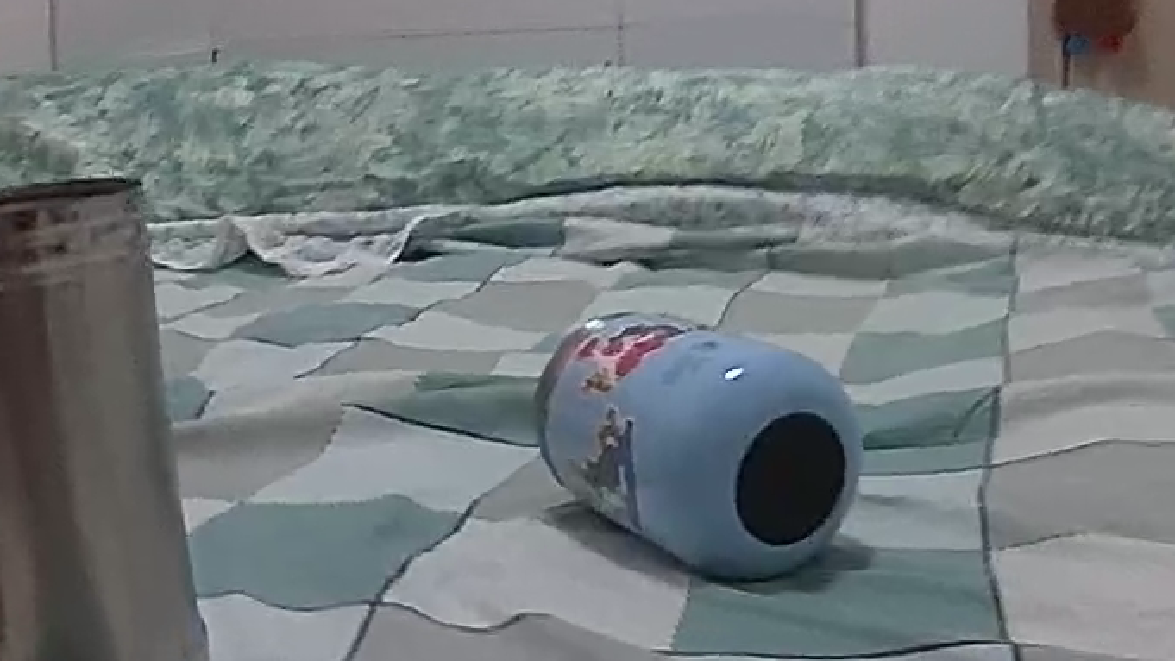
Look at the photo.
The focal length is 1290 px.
Input: A vertical partition drawn in the image halfway between the light blue cartoon-print cup near (x=706, y=449) and the steel cup near (x=64, y=449) splits the picture in two. Which part holds the light blue cartoon-print cup near (x=706, y=449): left or right?
Output: Right.
Input: If a box is put right beside the steel cup near (x=64, y=449) on its left-hand side in the picture, is it horizontally closer to the light blue cartoon-print cup near (x=706, y=449) than the steel cup near (x=64, y=449) is?
Output: No.
